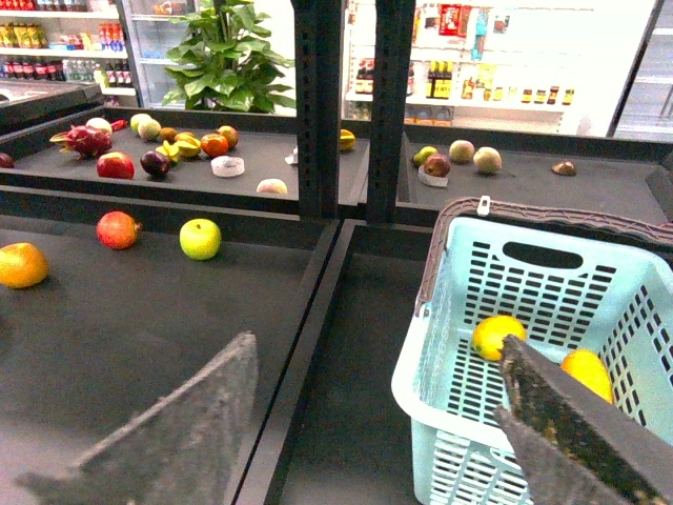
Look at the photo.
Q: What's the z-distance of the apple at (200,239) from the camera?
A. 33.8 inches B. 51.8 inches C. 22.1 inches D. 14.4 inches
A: A
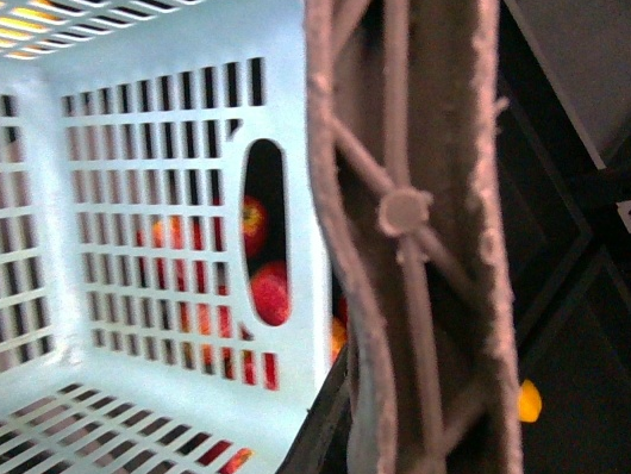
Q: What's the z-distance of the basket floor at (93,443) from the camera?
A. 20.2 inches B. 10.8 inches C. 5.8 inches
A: B
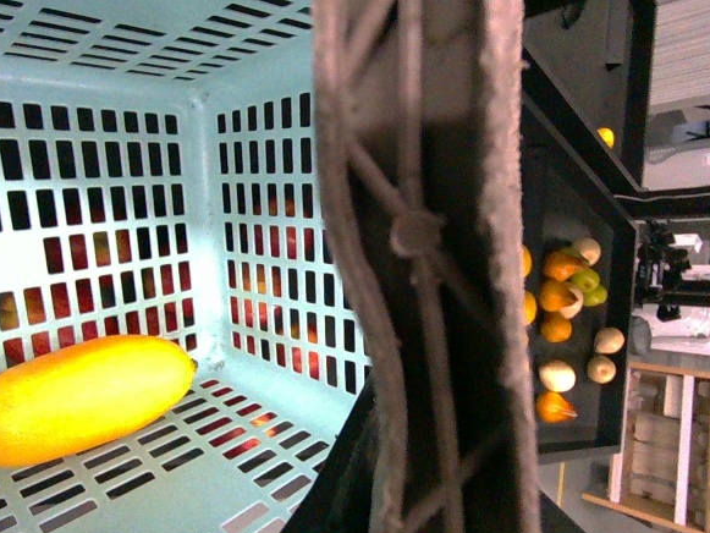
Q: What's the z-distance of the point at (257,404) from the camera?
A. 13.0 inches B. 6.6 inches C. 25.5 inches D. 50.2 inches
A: A
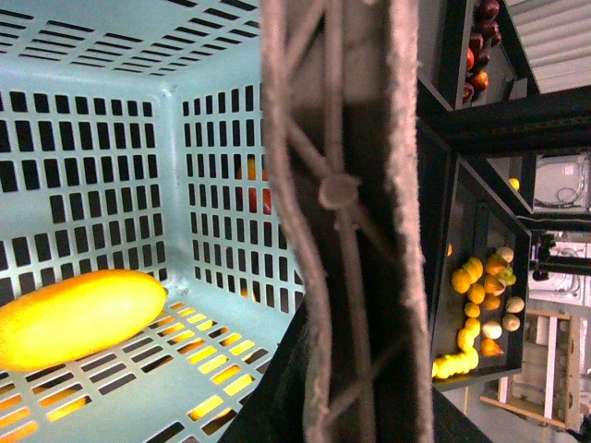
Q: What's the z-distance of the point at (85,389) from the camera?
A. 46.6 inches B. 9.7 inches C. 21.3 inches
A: B
